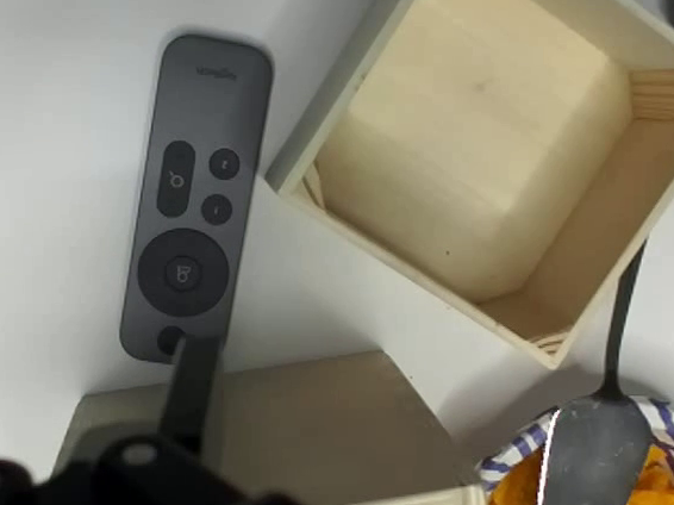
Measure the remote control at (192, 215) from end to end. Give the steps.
Physical size: about 13.9 cm
Endpoints: (169, 361), (221, 40)
Size in the image = sqrt((221 - 169)^2 + (361 - 40)^2) = 325 px
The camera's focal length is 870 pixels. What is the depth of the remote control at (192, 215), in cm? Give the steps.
Distance = focal length * physical size / size in the image = 870 * 13.9 / 325 = 37.2 cm
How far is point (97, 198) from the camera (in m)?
0.371
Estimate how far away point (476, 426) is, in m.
0.412
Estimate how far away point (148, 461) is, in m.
0.113
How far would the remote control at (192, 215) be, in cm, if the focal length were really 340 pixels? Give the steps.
Distance = focal length * physical size / size in the image = 340 * 13.9 / 325 = 14.5 cm
